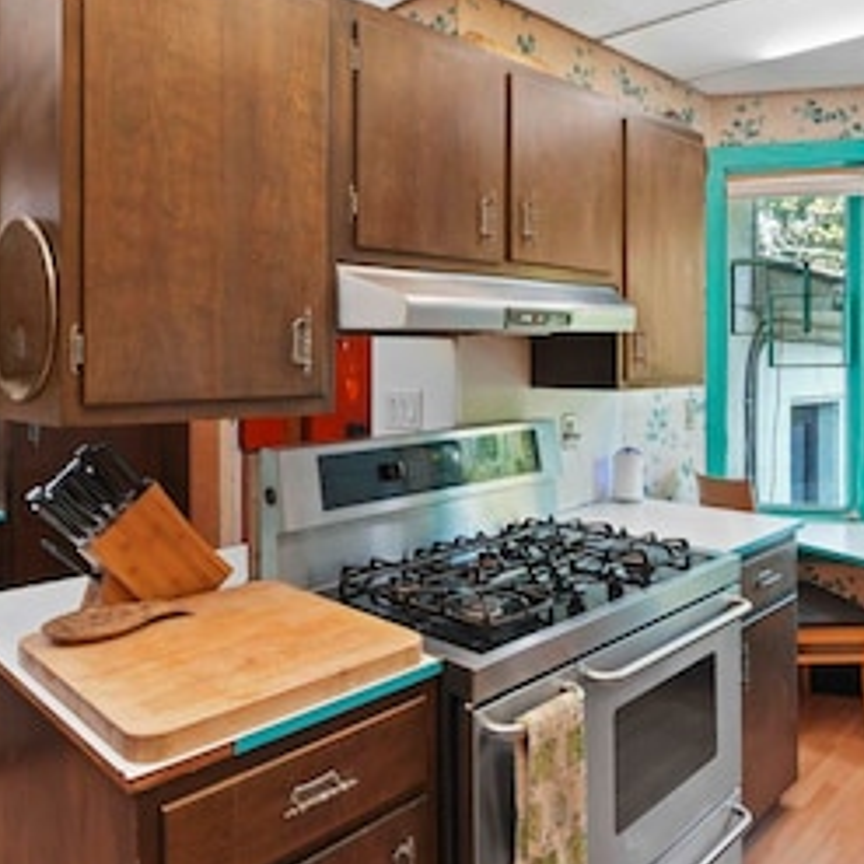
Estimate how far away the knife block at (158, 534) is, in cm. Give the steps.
Endpoints: (135, 496), (218, 590)
True span ≈ 24.8 cm
Apparent span = √((218 − 135)² + (590 − 496)²) = 125 px
Focal length ≈ 810 px
Depth = focal length × true span / apparent span = 810 × 24.8 / 125 = 160.7 cm
